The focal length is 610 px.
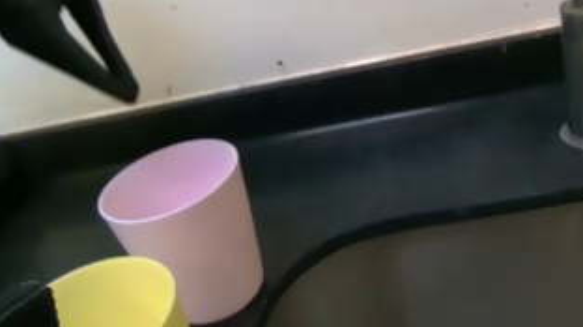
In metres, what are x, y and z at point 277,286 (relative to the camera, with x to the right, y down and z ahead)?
(-0.007, 0.070, 0.357)

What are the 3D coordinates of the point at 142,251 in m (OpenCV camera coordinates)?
(-0.073, 0.044, 0.321)

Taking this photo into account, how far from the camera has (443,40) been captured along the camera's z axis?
0.47 meters

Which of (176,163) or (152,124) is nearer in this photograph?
(176,163)

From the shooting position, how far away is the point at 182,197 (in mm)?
363

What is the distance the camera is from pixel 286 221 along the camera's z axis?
0.41 meters

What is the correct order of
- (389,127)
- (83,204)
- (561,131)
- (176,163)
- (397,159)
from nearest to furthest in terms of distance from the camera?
(176,163) → (561,131) → (397,159) → (389,127) → (83,204)

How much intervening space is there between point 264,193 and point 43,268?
161 mm

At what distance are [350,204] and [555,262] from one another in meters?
0.14

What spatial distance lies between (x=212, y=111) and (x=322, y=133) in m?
0.09

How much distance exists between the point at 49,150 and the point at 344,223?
29.3cm

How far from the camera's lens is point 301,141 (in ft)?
1.64

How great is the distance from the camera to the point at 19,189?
0.55 metres

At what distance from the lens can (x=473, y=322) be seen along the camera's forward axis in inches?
15.76

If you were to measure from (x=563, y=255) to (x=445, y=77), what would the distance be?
164 mm

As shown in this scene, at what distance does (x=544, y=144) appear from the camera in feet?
1.30

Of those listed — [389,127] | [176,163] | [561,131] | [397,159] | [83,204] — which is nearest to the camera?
[176,163]

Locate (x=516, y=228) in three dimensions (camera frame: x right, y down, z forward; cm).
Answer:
(13.7, 4.0, 36.4)

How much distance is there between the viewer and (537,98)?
0.45m

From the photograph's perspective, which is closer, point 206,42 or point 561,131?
point 561,131

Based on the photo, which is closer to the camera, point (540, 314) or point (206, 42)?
point (540, 314)

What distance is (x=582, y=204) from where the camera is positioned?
351 millimetres

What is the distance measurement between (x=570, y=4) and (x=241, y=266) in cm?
24.8
